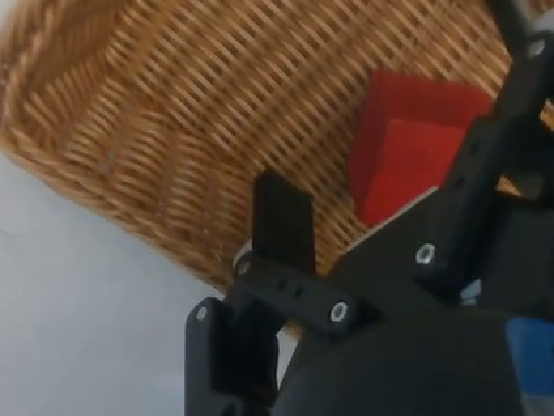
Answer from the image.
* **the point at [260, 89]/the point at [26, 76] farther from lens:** the point at [260, 89]
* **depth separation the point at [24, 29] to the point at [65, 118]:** 4 cm
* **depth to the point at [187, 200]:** 34 cm
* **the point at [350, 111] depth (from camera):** 36 cm
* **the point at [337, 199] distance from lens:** 38 cm
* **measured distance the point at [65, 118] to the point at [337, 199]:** 13 cm
